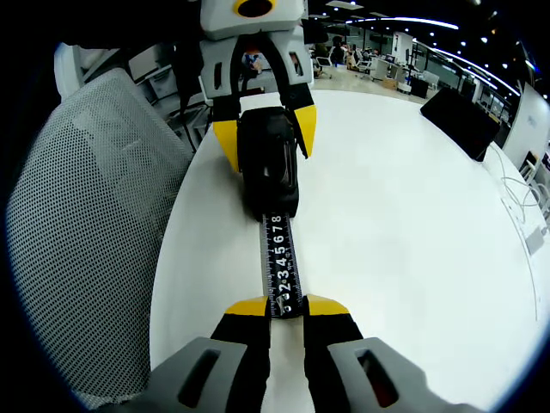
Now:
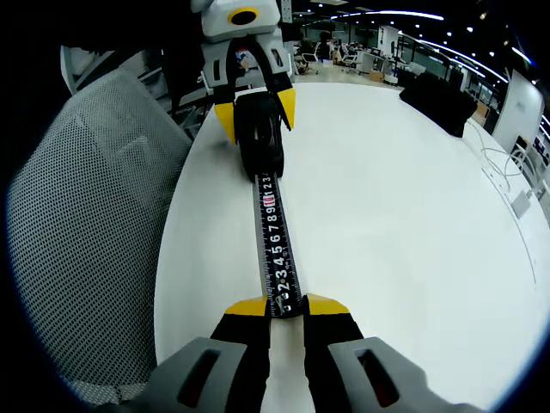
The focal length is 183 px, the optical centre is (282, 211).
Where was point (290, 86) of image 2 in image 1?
[310, 102]
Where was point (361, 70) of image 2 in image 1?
[375, 77]
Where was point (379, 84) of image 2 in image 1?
[393, 93]
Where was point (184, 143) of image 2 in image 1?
[183, 155]
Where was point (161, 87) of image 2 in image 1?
[171, 84]
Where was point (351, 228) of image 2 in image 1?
[369, 288]
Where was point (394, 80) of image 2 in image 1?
[408, 88]
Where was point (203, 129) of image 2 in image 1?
[205, 142]
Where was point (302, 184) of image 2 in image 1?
[318, 228]
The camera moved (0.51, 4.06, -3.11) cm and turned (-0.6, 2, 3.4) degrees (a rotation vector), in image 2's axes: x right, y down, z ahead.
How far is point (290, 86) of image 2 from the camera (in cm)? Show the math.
Match in image 1: (310, 102)
Lens distortion: too large to triangulate
Depth by eye ≈ 16.6 cm
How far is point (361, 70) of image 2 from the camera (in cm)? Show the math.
Match in image 1: (375, 77)
Lens distortion: too large to triangulate
Depth by eye ≈ 330.7 cm
